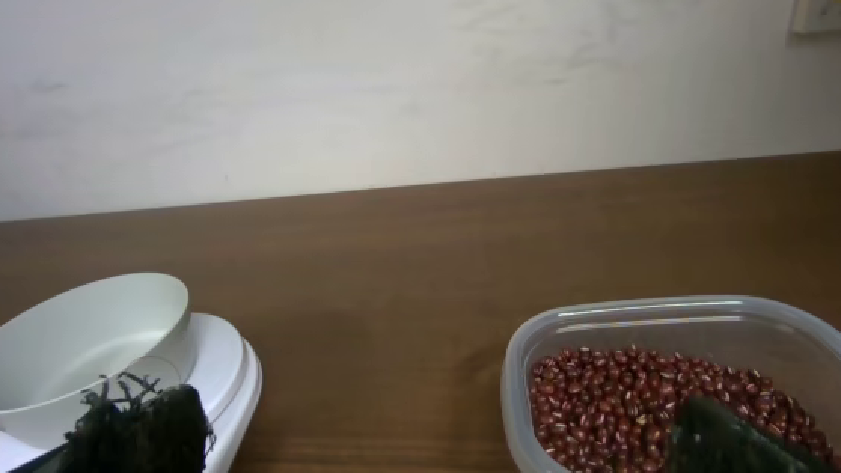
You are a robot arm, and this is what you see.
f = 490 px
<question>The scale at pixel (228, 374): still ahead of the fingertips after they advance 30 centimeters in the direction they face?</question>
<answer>no</answer>
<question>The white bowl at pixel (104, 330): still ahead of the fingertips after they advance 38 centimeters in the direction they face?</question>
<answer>no</answer>
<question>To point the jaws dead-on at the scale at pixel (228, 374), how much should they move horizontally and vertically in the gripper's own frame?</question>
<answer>13.8 centimeters to the left; 13.7 centimeters down</answer>
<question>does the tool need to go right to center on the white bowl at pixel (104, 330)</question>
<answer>no</answer>
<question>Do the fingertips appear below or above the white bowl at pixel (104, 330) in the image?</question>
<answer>below</answer>
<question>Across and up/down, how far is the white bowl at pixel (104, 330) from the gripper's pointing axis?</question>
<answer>23.5 centimeters to the left; 12.6 centimeters down</answer>
